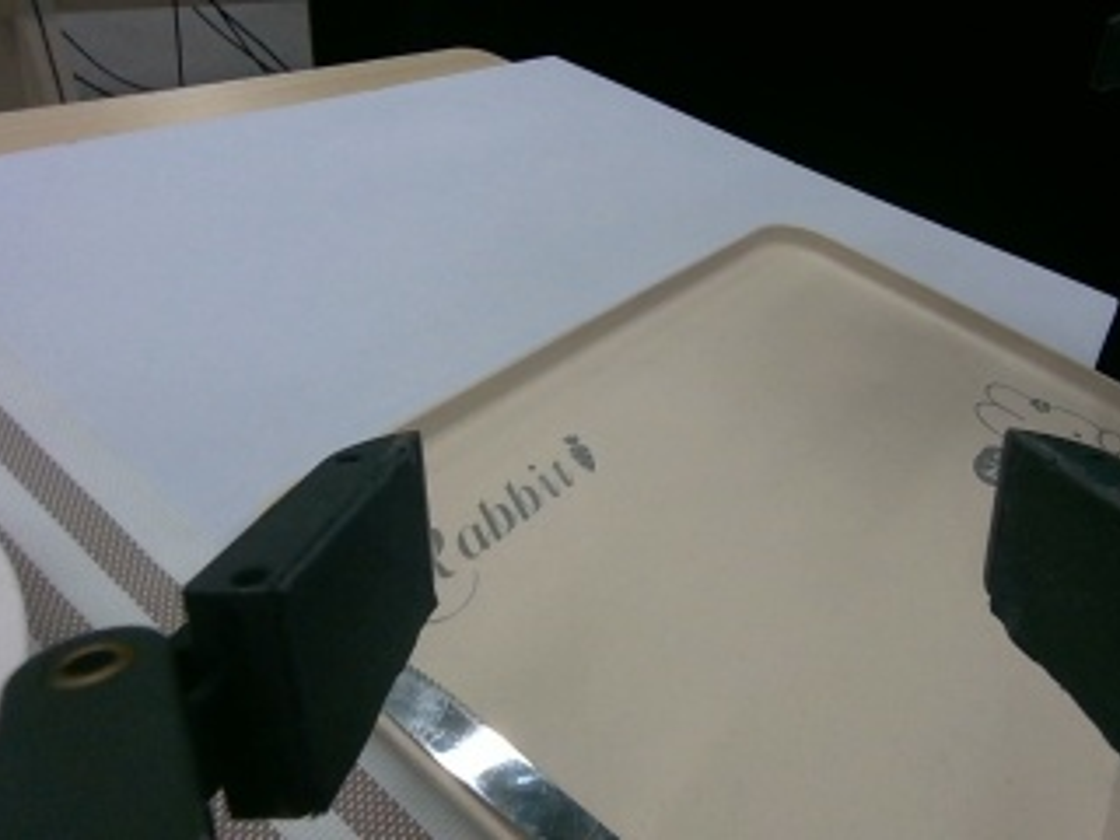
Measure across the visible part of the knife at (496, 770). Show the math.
Real size ≈ 1.5 cm
Opposite edges: (476, 795), (514, 750)
Apparent size = √((514 - 476)² + (795 - 750)²) = 59 px
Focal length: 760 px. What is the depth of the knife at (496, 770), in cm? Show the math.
Depth = focal length × real size / apparent size = 760 × 1.5 / 59 = 19.3 cm
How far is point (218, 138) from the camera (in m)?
0.441
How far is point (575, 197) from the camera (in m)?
0.478
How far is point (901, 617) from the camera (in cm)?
27.2
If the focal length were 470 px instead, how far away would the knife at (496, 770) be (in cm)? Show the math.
Depth = focal length × real size / apparent size = 470 × 1.5 / 59 = 11.9 cm
